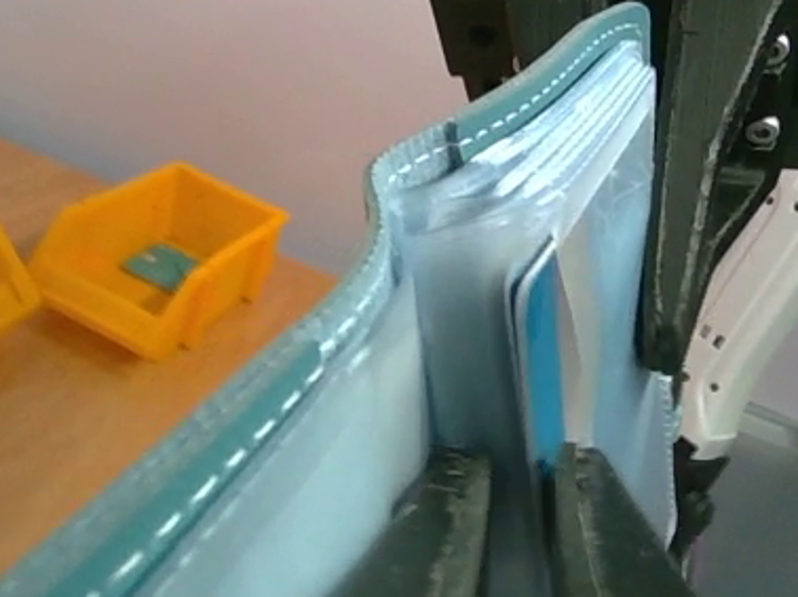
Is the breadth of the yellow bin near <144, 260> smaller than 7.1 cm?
nope
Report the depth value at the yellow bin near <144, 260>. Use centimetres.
70.8 cm
